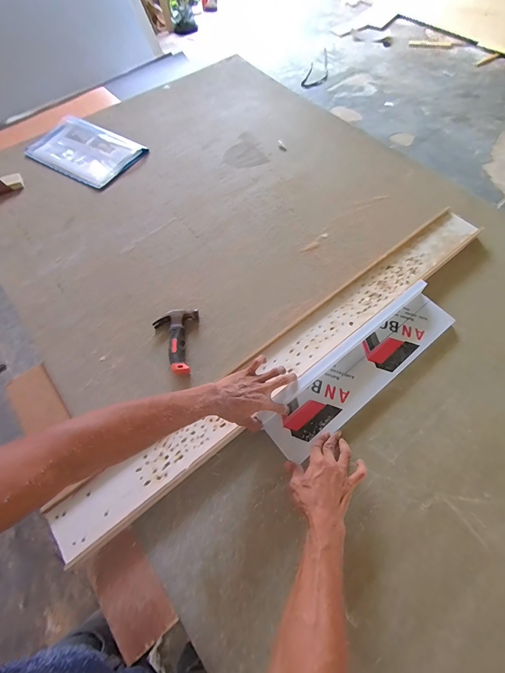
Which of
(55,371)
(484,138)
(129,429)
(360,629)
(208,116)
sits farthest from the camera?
(484,138)

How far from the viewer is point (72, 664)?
0.375m

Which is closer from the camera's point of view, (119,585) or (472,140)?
(119,585)

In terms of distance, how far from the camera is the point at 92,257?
32.86 inches

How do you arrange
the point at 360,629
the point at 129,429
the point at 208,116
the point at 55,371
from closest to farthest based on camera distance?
the point at 129,429 < the point at 360,629 < the point at 55,371 < the point at 208,116

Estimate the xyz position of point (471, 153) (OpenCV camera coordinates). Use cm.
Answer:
(146.7, -123.0, 209.0)

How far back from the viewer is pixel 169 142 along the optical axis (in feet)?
3.411

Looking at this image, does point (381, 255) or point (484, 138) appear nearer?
point (381, 255)

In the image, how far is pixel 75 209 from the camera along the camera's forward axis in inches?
35.03

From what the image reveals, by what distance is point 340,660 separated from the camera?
12.68 inches

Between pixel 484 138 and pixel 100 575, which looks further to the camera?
pixel 484 138

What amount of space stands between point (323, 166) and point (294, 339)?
0.607m

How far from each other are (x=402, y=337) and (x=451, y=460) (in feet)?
0.840

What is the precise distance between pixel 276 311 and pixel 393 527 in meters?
0.478

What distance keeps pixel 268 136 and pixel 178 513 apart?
1.119 m

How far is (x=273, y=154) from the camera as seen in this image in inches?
39.69

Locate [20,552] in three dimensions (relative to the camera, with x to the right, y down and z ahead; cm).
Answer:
(-86.3, 80.1, 115.6)

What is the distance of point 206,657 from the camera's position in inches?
18.15

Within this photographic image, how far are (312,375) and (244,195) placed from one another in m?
0.601

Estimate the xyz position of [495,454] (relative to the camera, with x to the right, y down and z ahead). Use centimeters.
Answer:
(45.4, 22.0, 58.3)

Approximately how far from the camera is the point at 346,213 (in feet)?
2.879

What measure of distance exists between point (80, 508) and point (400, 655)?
1.806ft

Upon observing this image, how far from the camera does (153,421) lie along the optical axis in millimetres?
415
